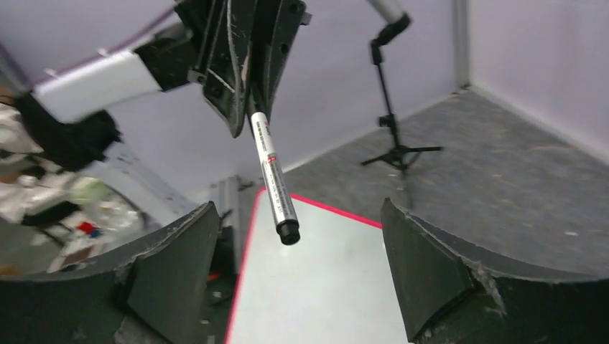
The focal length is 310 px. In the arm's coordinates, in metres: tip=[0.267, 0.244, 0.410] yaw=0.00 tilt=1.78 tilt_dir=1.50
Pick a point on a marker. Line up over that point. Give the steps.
Marker: at (273, 175)
Spot straight below the gripper: (299, 208)
Error right in the image ≈ -0.011 m
Error up in the image ≈ 0.019 m
Image right, in the arm's axes = (cos(yaw), sin(yaw)) = (cos(0.00), sin(0.00)) = (1.000, 0.000)
Image up, in the arm's axes = (-sin(yaw), cos(yaw)) = (0.000, 1.000)
Move = error right * image right + error up * image up = -0.011 * (1.000, 0.000) + 0.019 * (0.000, 1.000) = (-0.011, 0.019) m
Goal = tip + move = (0.267, 0.244) + (-0.011, 0.019) = (0.256, 0.263) m
Length of the move = sqrt((-0.011)^2 + 0.019^2) = 0.022 m
Lined up already (within 0.02 m)? 0.022 >= 0.02, so no
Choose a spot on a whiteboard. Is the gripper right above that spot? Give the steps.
Whiteboard: at (323, 287)
Spot straight below the gripper: (299, 208)
Error right in the image ≈ -0.059 m, ignoring height (the point only appears right of the landing spot because of the viewpoint)
Error up in the image ≈ 0.109 m, ignoring height (the point only appears below the landing spot because of the viewpoint)
Image right, in the arm's axes = (cos(yaw), sin(yaw)) = (cos(0.00), sin(0.00)) = (1.000, 0.000)
Image up, in the arm's axes = (-sin(yaw), cos(yaw)) = (0.000, 1.000)
Move = error right * image right + error up * image up = -0.059 * (1.000, 0.000) + 0.109 * (0.000, 1.000) = (-0.059, 0.109) m
Goal = tip + move = (0.267, 0.244) + (-0.059, 0.109) = (0.208, 0.353) m
Length of the move = sqrt((-0.059)^2 + 0.109^2) = 0.124 m
Lined up (within 0.02 m)? 0.124 >= 0.02, so no
